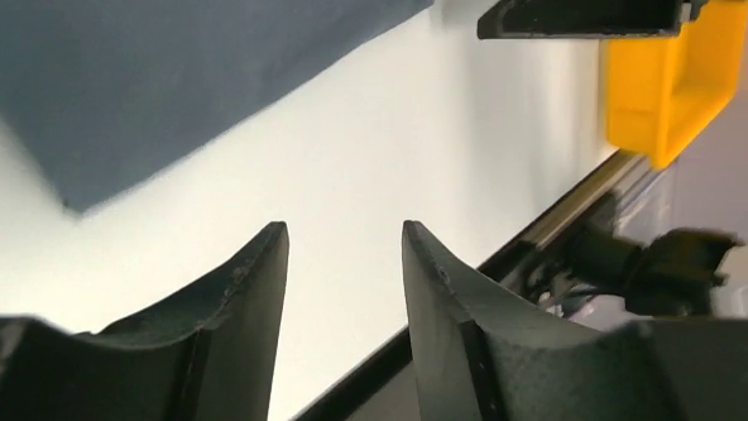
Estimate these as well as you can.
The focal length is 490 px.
- L/R of the grey cloth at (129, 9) w.r.t. gripper: left
- the grey cloth offset from the fingertips along pointing direction: 9.7 cm
